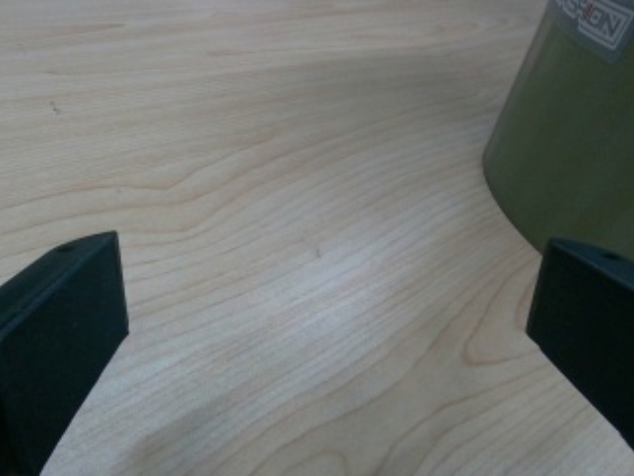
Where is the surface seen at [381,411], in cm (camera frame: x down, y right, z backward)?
(5.0, 1.8, -12.5)

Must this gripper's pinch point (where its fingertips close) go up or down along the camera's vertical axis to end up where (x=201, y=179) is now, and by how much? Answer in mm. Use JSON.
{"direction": "up", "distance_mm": 32}

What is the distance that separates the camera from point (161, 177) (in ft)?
0.575

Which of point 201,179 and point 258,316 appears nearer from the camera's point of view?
point 258,316

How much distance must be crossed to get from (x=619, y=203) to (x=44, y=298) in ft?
0.566

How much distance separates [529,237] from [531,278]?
0.023 meters

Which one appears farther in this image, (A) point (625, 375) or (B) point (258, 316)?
(B) point (258, 316)

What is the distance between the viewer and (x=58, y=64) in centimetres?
22.2

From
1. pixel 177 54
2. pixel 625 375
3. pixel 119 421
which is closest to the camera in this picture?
pixel 625 375

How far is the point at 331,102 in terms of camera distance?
246 mm

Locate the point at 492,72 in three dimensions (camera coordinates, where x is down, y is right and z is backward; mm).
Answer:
(-119, 125, -317)

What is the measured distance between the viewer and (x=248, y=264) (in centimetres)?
15.2

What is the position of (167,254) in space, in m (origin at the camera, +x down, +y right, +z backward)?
(0.006, -0.053, -0.148)

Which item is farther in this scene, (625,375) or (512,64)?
(512,64)

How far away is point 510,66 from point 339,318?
0.278m

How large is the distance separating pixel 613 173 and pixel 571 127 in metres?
0.023

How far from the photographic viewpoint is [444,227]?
7.37 inches

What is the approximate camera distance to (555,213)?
177mm

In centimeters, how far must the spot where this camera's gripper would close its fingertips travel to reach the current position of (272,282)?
4.0

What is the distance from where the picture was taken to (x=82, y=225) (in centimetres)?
15.0

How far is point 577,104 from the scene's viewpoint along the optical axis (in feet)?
0.528

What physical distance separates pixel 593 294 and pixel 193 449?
0.315 feet

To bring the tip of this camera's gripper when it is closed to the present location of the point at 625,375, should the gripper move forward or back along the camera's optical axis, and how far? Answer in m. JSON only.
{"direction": "back", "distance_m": 0.039}

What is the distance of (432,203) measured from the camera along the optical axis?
0.197 meters

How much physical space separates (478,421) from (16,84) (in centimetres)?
24.7

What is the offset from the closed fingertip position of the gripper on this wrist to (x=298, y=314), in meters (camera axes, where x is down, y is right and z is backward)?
(0.018, -0.008, -0.028)

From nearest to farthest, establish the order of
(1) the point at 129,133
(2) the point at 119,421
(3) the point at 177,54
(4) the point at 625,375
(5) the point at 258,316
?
(4) the point at 625,375 → (2) the point at 119,421 → (5) the point at 258,316 → (1) the point at 129,133 → (3) the point at 177,54
